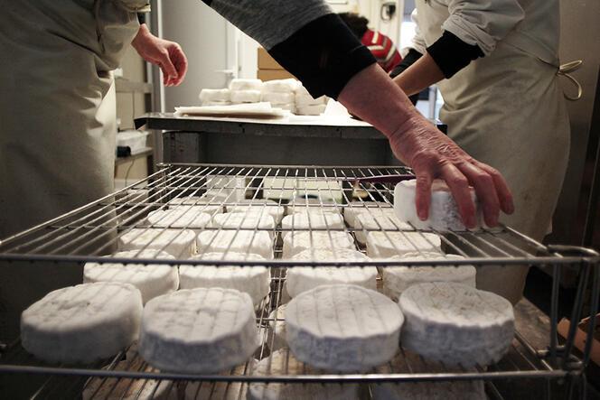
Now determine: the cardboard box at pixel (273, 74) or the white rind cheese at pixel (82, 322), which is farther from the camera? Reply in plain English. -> The cardboard box.
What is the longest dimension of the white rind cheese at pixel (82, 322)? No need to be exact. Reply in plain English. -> It comes to about 0.1 meters.
